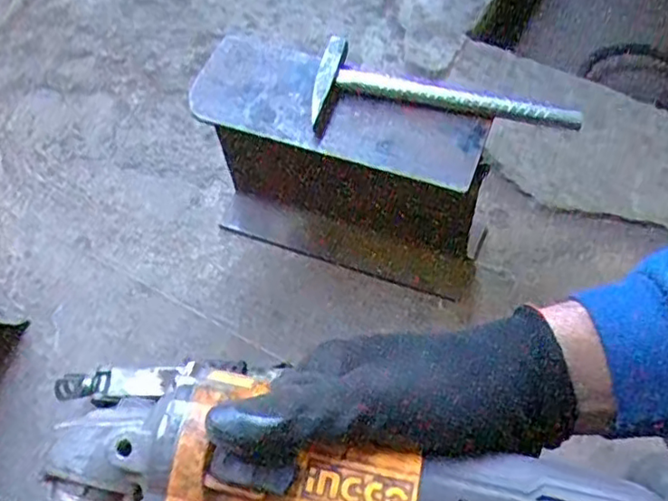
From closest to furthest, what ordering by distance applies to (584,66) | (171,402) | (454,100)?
(171,402)
(454,100)
(584,66)

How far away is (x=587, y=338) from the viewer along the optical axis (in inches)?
11.04

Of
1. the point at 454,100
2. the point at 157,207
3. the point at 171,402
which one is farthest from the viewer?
the point at 157,207

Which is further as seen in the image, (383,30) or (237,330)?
(383,30)

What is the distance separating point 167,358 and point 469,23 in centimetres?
67.9

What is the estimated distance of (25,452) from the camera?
2.418 feet

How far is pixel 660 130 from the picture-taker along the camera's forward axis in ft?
2.968

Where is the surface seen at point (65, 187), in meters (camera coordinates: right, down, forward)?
(-0.400, -0.094, 0.931)

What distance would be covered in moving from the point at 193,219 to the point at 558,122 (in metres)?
0.507

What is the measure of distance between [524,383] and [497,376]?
0.012 m

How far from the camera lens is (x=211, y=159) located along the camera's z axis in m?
0.935

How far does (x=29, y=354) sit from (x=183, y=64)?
503 mm

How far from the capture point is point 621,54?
107.4 centimetres

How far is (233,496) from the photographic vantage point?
0.841 ft

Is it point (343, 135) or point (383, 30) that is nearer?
point (343, 135)

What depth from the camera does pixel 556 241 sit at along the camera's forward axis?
863mm

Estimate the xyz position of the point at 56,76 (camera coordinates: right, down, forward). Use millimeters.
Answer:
(-455, -286, 1025)

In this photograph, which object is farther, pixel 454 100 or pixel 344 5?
pixel 344 5

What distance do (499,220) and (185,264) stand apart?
440 millimetres

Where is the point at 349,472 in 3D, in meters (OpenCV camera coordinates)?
(0.006, 0.091, 0.256)

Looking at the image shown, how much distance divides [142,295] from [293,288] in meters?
0.202

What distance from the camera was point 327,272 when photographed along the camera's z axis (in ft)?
2.764

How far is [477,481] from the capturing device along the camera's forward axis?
25.6cm
